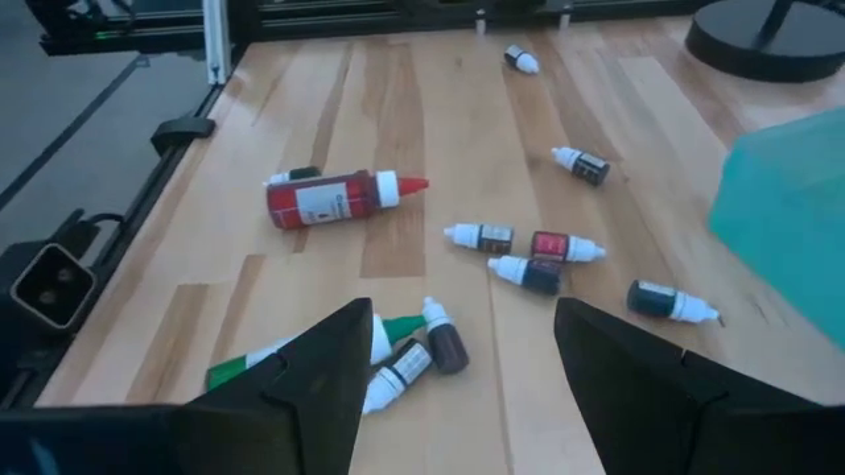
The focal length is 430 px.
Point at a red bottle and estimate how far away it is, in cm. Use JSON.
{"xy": [318, 199], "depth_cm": 31.5}
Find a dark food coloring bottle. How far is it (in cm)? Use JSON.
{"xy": [532, 272], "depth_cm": 27.4}
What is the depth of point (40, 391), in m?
0.256
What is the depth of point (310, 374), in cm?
6.7
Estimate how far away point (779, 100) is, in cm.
41.4
